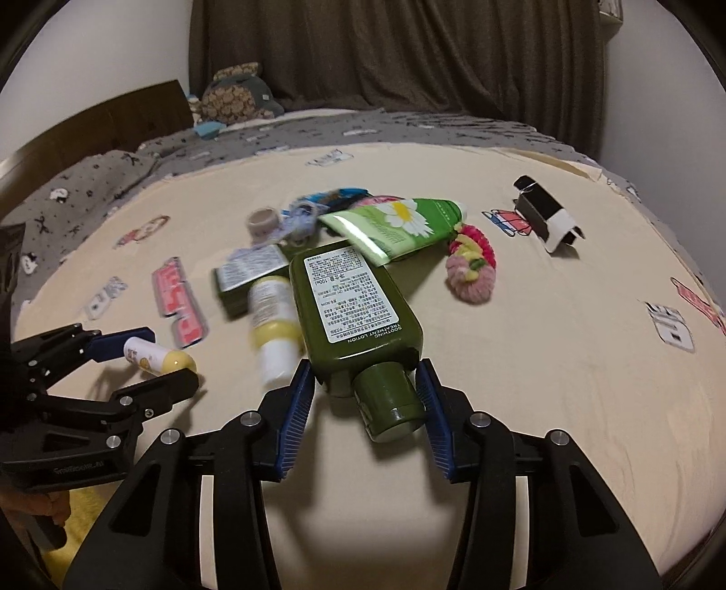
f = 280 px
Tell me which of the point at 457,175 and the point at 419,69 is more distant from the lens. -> point at 419,69
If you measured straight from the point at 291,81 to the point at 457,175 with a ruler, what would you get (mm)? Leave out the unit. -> 1530
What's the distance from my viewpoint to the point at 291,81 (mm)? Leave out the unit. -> 1257
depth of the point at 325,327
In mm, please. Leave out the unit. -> 113
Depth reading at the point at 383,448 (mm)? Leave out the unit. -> 119
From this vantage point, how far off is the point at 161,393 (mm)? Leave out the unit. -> 109
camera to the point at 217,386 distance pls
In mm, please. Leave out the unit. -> 151
